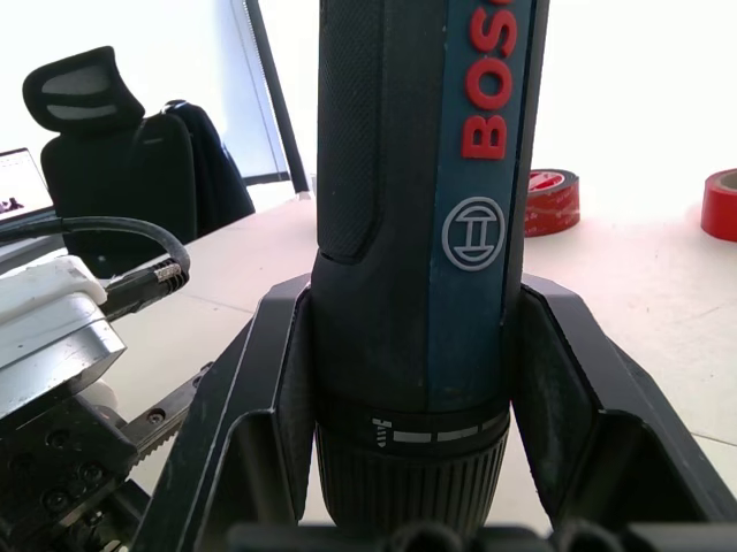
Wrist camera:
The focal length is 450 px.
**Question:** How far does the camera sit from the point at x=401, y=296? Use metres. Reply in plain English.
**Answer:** The range from the camera to the point at x=401, y=296 is 0.070 m.

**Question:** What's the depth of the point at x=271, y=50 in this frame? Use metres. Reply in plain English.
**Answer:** The depth at the point at x=271, y=50 is 0.947 m.

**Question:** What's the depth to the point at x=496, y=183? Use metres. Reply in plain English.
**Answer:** The photo places the point at x=496, y=183 at a depth of 0.067 m.

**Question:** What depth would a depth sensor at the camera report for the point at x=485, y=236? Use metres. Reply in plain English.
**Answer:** The point at x=485, y=236 sits 0.069 m from the camera.

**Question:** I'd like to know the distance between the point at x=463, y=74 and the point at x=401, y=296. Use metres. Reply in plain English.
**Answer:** The vector from the point at x=463, y=74 to the point at x=401, y=296 has a length of 0.033 m.

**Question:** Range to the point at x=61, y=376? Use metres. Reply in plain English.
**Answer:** From the viewpoint of this photo, the point at x=61, y=376 is 0.099 m away.

